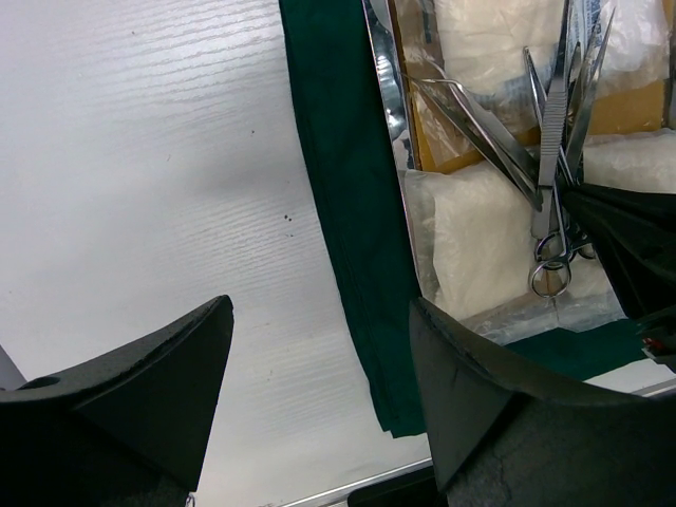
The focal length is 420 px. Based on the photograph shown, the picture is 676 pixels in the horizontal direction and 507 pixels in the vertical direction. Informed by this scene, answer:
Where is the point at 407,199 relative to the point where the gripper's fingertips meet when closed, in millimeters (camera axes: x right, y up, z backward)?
(44, 49, -79)

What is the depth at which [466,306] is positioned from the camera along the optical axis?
259 millimetres

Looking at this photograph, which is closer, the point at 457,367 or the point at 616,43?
the point at 457,367

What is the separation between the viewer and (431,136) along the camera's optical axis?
0.751 ft

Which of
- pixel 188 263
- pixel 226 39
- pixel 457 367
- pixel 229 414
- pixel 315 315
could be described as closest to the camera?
pixel 457 367

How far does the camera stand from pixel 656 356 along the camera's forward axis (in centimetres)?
20.3

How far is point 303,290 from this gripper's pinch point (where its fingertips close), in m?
0.115

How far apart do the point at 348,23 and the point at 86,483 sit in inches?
8.06

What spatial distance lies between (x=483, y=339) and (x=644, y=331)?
161 millimetres

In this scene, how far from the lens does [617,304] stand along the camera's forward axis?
0.906ft

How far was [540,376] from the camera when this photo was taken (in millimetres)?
79

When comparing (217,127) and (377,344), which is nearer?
(217,127)

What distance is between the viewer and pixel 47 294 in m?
0.238

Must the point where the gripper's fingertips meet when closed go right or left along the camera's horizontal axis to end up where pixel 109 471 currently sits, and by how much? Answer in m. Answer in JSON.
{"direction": "left", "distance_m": 0.034}

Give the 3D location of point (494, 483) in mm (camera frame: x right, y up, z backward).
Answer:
(28, -40, -72)

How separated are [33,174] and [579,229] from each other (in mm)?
311

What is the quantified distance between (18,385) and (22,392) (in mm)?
248

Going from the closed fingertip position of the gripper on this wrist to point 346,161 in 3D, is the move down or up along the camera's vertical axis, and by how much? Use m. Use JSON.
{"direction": "up", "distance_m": 0.070}

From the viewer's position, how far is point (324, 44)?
202 millimetres

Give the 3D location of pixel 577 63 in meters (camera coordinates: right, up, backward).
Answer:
(0.127, 0.102, -0.216)

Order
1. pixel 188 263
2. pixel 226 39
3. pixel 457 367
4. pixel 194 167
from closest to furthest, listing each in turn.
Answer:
pixel 457 367 → pixel 226 39 → pixel 194 167 → pixel 188 263

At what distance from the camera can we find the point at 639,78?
228 millimetres

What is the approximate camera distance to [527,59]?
0.681 ft

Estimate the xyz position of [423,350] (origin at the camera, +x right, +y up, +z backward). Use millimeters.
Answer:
(27, -28, -128)

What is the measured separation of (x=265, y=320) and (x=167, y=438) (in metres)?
0.174

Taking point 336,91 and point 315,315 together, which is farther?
point 315,315

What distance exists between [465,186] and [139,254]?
189 millimetres
